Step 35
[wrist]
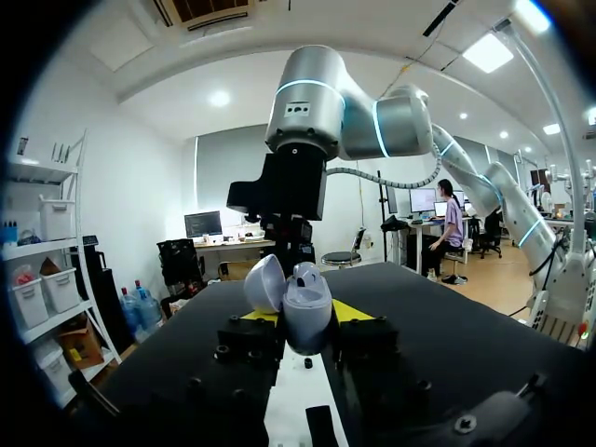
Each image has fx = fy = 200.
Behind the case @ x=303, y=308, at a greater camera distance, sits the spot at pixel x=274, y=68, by 1.4 m.
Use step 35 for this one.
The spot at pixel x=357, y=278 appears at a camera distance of 0.6 m.
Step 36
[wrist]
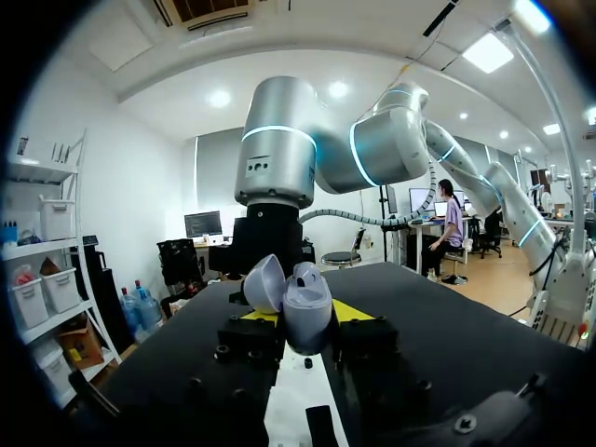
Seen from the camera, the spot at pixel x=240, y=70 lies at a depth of 1.4 m.
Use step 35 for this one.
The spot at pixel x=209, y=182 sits 2.7 m from the camera.
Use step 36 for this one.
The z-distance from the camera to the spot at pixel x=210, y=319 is 0.4 m.
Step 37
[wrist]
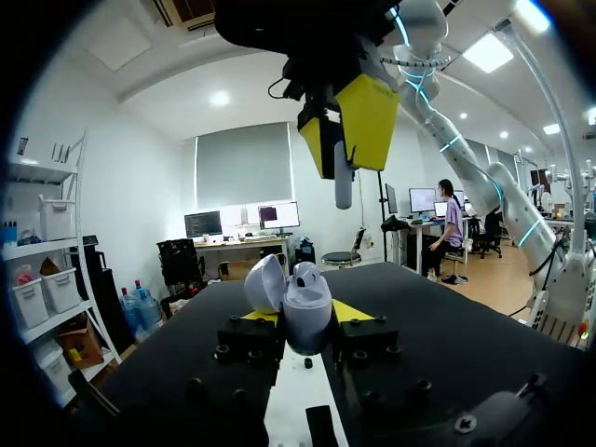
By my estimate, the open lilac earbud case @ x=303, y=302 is 0.1 m from the camera.
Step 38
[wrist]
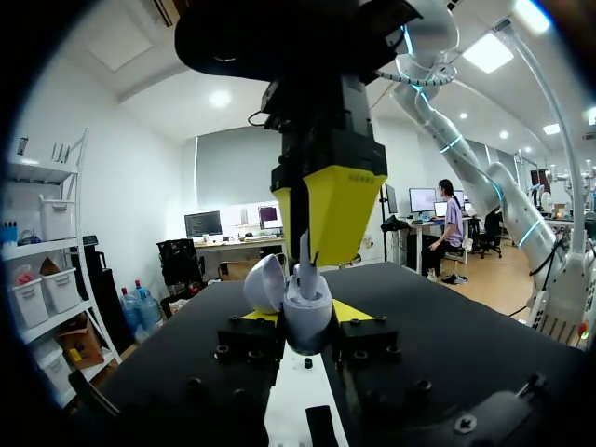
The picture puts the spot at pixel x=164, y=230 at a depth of 2.2 m.
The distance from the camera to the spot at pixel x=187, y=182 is 2.7 m.
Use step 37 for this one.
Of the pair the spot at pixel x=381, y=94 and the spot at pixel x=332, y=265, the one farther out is the spot at pixel x=332, y=265.
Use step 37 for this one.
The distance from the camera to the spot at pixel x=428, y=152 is 2.8 m.
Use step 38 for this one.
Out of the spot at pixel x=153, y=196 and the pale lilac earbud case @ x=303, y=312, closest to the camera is the pale lilac earbud case @ x=303, y=312.
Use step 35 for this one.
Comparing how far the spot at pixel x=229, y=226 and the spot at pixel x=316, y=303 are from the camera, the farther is the spot at pixel x=229, y=226.
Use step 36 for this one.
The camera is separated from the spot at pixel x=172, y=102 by 1.6 m.
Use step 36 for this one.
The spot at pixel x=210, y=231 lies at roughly 2.5 m from the camera.
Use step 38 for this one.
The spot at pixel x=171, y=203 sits 2.4 m from the camera.
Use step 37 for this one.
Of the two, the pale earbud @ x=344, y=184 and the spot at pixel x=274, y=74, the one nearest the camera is the pale earbud @ x=344, y=184.
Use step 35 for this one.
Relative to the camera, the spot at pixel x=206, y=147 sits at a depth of 2.7 m.
